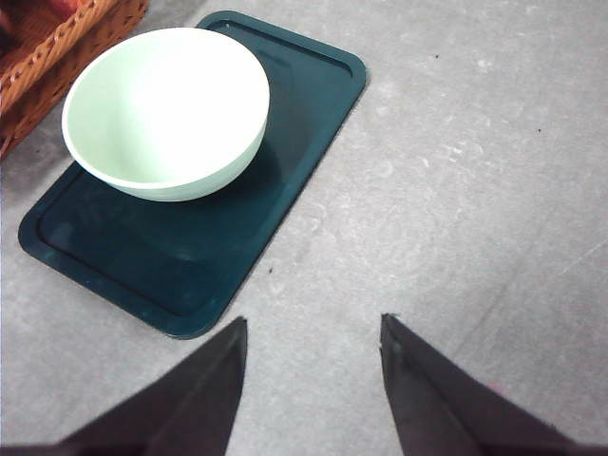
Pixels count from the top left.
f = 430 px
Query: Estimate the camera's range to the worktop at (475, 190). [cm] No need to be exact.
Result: about 32 cm
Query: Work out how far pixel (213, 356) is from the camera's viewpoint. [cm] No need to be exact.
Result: about 10 cm
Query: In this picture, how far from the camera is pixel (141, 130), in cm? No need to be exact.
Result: about 32 cm
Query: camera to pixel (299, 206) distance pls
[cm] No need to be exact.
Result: about 32 cm
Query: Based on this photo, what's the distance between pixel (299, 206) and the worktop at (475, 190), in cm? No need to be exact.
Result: about 13 cm
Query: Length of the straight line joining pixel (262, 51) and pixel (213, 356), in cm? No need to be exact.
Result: about 34 cm
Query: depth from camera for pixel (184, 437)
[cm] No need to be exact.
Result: about 8 cm
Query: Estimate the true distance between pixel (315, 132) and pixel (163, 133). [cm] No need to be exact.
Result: about 12 cm
